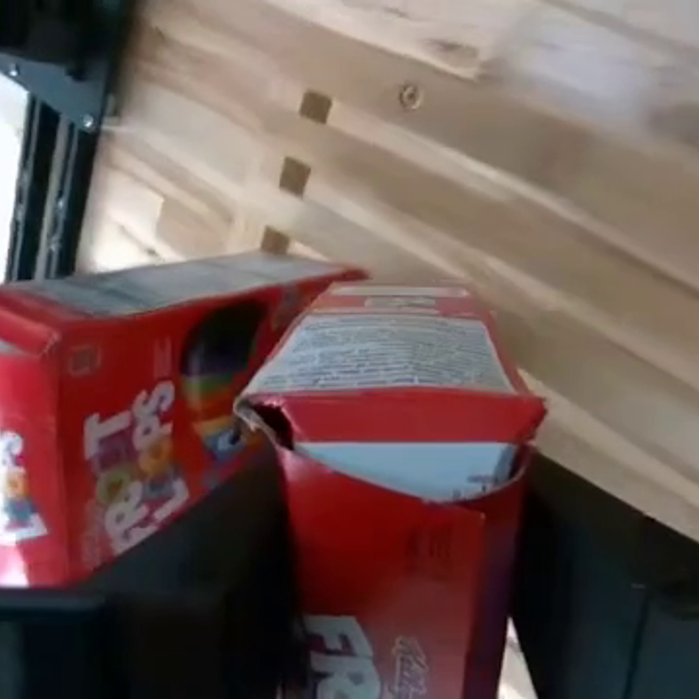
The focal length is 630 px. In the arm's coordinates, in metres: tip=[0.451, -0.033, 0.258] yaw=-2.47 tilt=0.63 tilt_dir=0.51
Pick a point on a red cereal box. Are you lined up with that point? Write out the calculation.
Red cereal box: at (391, 488)
Spot straight below the gripper: (673, 285)
Gap right in the image ≈ 0.016 m (measured in the arm's xy plane; from this camera angle, the point appears left of the landing spot)
Gap up in the image ≈ 0.013 m (measured in the arm's xy plane; from this camera angle, the point appears below the landing spot)
Image right, in the arm's axes = (cos(yaw), sin(yaw)) = (cos(-2.47), sin(-2.47)) = (-0.783, -0.622)
Image up, in the arm's axes = (-sin(yaw), cos(yaw)) = (0.622, -0.783)
Move = gap right × image right + gap up × image up = 0.016 × (-0.783, -0.622) + 0.013 × (0.622, -0.783) = (-0.004, -0.020) m
Target = tip + move = (0.451, -0.033) + (-0.004, -0.020) = (0.447, -0.053) m
Length of the move = √((-0.004)² + (-0.020)²) = 0.02040 m
Lined up (within 0.02 m)? 0.02040 ≥ 0.02, so no
